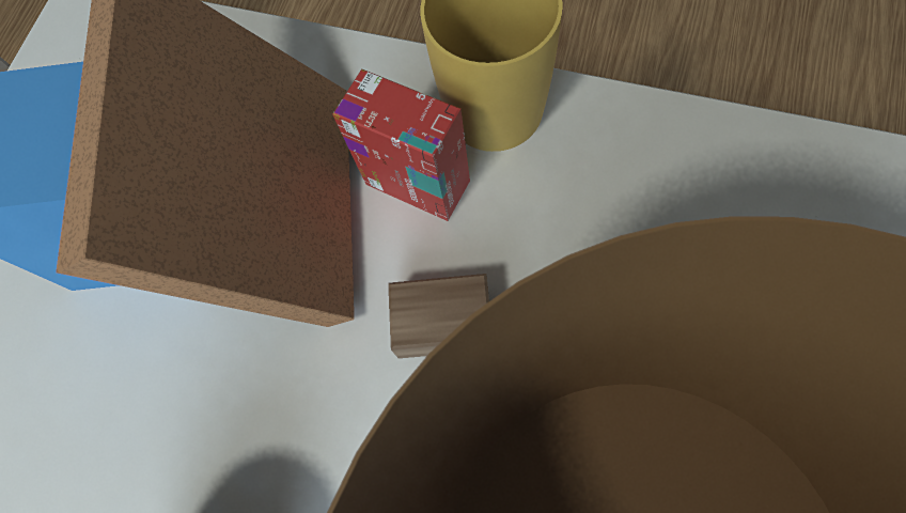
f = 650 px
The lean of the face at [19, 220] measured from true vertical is 0 deg.
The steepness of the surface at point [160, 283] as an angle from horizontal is 90 deg.
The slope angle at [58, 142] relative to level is 0 deg.
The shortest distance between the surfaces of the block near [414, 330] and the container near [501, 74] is 7.6 cm.
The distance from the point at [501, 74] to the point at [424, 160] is 5.1 cm.
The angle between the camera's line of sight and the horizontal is 70 deg.
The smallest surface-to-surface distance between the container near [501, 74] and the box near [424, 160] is 1.5 cm.
